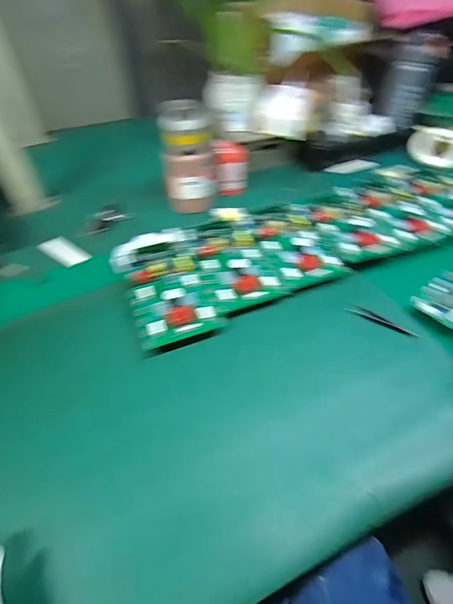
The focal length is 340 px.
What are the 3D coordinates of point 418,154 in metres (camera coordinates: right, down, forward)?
(0.501, -0.386, 0.891)

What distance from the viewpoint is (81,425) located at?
47.5 centimetres

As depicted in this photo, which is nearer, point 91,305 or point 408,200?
point 91,305

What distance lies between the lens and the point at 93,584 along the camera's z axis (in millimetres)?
404

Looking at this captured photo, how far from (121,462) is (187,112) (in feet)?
2.071

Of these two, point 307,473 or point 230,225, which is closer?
point 307,473

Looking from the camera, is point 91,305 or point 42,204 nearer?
point 91,305

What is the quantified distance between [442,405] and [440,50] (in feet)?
2.748

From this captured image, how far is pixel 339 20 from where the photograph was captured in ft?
3.155

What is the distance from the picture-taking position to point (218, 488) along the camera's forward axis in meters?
0.522

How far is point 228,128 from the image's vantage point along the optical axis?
0.864 meters

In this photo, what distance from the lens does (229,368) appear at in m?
0.591

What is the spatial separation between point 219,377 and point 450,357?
365 millimetres

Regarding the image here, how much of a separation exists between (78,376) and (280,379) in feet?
1.051

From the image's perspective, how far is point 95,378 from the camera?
1.660ft

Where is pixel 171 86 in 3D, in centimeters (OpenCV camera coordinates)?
(-19.7, -77.4, 122.7)

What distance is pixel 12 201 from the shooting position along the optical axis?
2.503 feet

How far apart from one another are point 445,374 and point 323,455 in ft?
0.727

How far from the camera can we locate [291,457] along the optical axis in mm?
535

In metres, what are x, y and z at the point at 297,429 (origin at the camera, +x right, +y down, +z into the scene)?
(0.113, 0.204, 0.548)

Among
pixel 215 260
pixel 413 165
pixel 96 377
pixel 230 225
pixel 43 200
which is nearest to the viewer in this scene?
pixel 96 377

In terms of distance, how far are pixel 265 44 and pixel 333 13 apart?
0.671 ft

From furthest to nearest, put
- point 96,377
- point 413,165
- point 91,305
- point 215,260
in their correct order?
point 413,165, point 215,260, point 91,305, point 96,377
